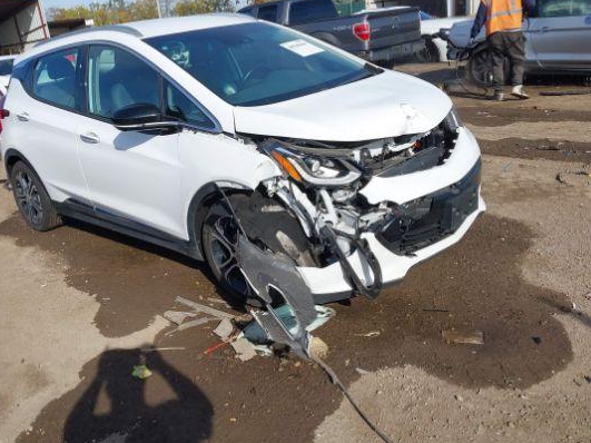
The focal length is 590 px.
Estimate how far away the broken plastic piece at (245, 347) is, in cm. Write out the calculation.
Opposite edges: (237, 337), (249, 359)
Actual span: about 15.5 cm
Span in pixels = sqrt((249 - 237)^2 + (359 - 337)^2) = 25 px
Distance from the camera = focal length * actual span / span in pixels = 590 * 15.5 / 25 = 365.8 cm
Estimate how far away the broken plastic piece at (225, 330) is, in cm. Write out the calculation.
Opposite edges: (231, 321), (218, 336)
Actual span: about 12.8 cm
Span in pixels = sqrt((231 - 218)^2 + (336 - 321)^2) = 20 px
Distance from the camera = focal length * actual span / span in pixels = 590 * 12.8 / 20 = 377.6 cm
